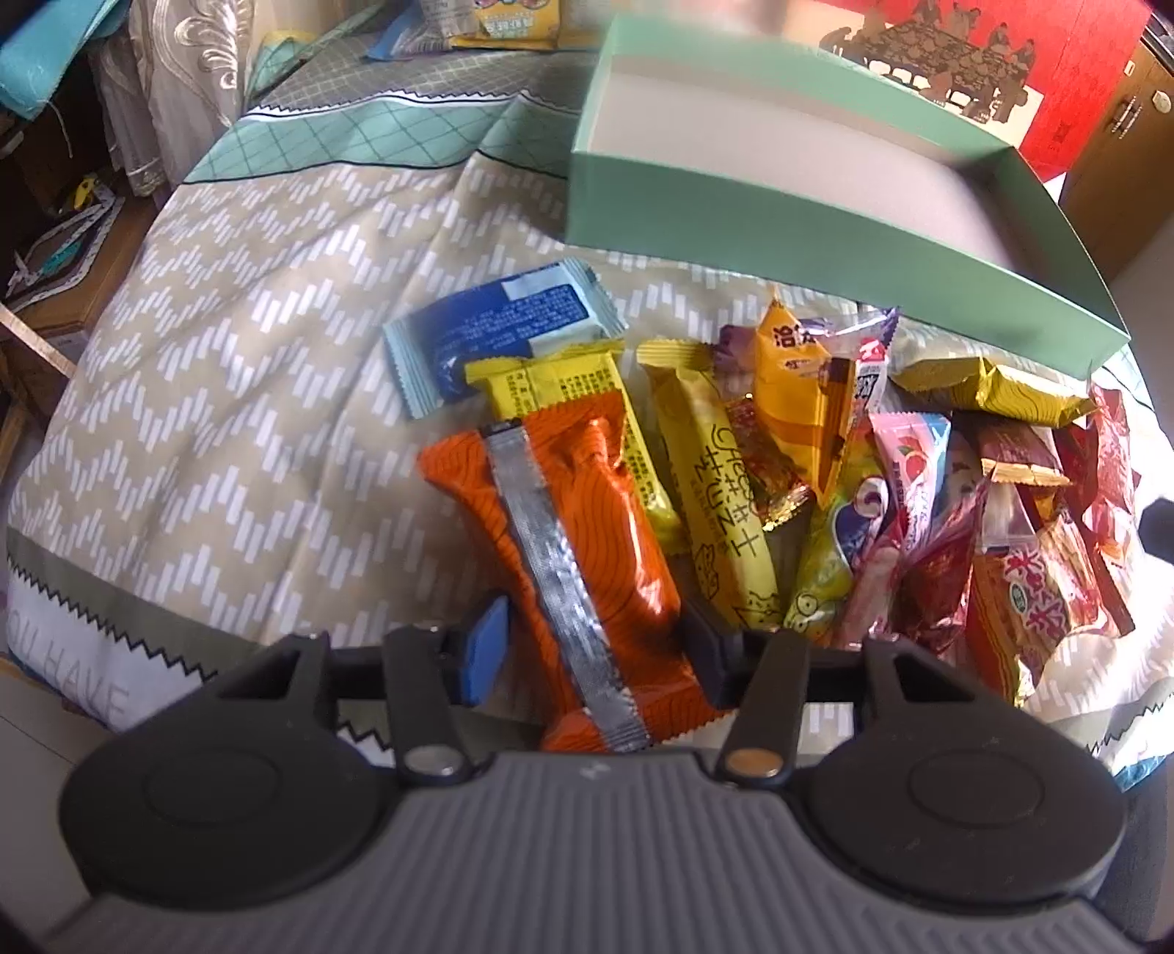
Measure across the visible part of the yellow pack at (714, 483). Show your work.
Real span ≈ 2.6 cm
Edge pixels: (680, 493), (747, 474)
Span in the image = √((747 - 680)² + (493 - 474)²) = 70 px
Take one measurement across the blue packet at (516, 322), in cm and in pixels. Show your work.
Real span ≈ 9.9 cm
Edge pixels: (396, 372), (602, 288)
Span in the image = √((602 - 396)² + (372 - 288)²) = 222 px
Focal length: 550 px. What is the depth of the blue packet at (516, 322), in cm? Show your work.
Distance = focal length · real span / span in the image = 550 · 9.9 / 222 = 24.5 cm
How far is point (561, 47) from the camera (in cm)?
37.1
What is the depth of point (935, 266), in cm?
23.0
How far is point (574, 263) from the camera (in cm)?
24.6
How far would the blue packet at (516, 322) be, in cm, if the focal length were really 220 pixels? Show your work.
Distance = focal length · real span / span in the image = 220 · 9.9 / 222 = 9.8 cm
